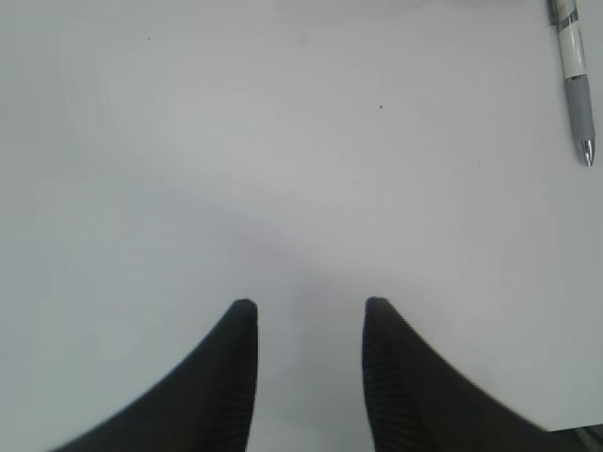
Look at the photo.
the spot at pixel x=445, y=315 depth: 0.293 meters.
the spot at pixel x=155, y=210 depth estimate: 0.280 meters.
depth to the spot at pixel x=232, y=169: 0.283 meters.
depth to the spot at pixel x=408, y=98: 0.289 meters.
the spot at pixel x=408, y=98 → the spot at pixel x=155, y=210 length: 0.169 meters.
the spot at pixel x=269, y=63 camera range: 0.283 meters.
